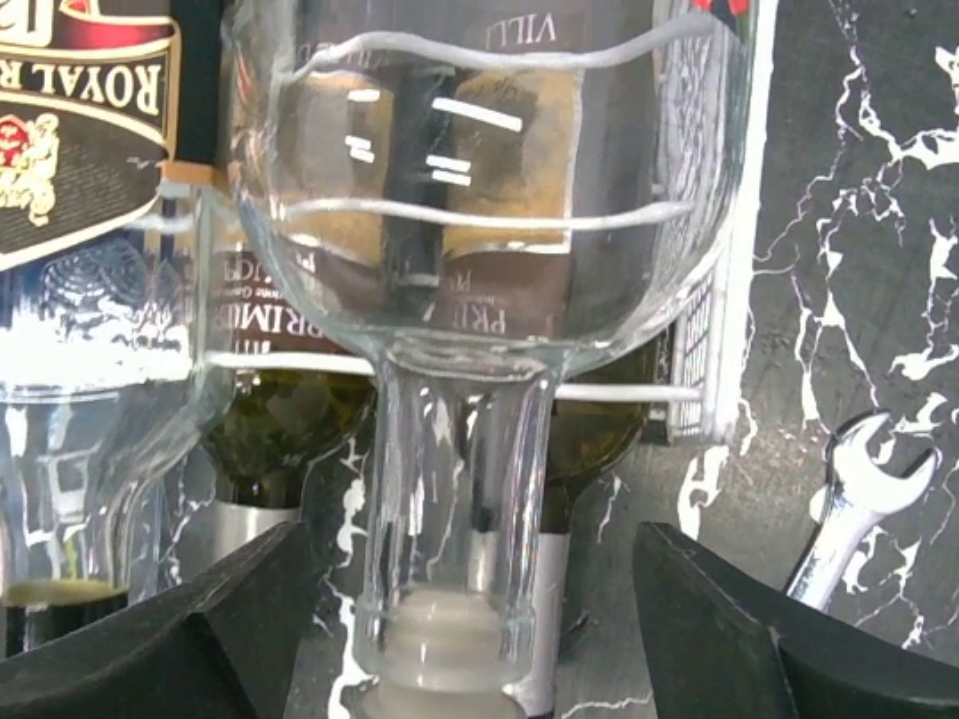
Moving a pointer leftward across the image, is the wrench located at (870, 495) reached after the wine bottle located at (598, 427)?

No.

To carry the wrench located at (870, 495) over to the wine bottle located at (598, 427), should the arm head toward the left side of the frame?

Yes.

